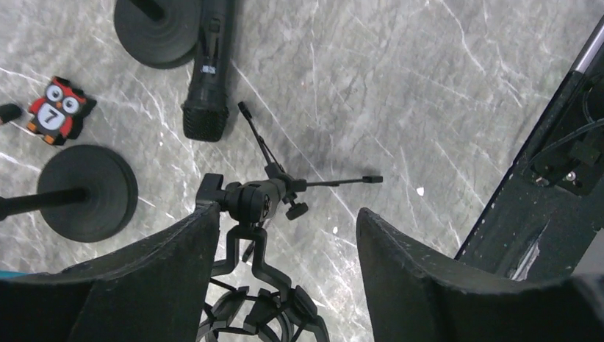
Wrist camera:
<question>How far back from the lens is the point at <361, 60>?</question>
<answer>36.1 centimeters</answer>
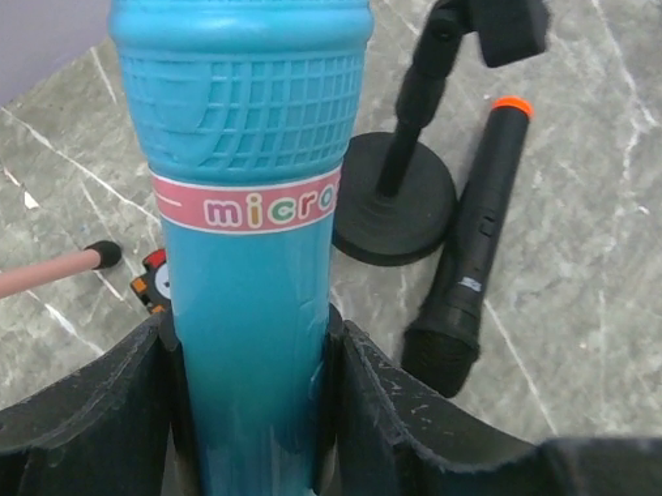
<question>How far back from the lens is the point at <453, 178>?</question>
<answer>45.7 centimeters</answer>
